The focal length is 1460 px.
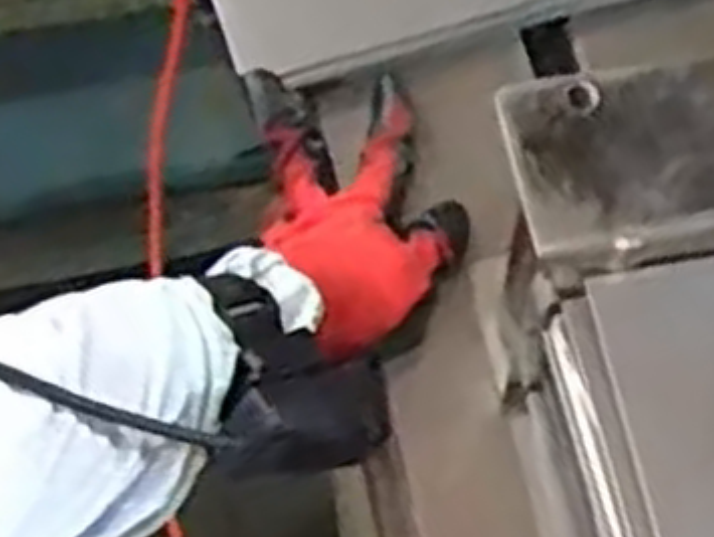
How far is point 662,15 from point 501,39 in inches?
3.28

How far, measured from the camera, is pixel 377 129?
659mm

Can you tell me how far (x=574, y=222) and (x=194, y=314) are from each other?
0.14 metres

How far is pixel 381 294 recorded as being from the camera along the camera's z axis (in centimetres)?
58.8

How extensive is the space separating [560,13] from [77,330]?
336 mm

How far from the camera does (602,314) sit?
515mm

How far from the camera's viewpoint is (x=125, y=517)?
0.50 meters

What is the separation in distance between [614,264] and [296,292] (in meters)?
0.12

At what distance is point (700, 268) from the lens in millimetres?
517

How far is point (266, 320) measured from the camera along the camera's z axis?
0.53 metres

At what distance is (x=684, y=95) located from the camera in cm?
53.2

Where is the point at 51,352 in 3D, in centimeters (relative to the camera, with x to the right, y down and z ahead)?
(-9.8, 2.7, 46.7)

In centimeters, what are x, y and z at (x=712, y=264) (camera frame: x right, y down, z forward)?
(12.5, -0.1, 51.8)

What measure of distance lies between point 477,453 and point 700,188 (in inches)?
5.85

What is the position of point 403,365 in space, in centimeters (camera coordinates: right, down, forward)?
(2.0, 4.1, 62.1)

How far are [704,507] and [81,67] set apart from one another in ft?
3.58

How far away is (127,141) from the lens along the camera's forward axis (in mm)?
1564

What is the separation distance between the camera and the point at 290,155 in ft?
2.16
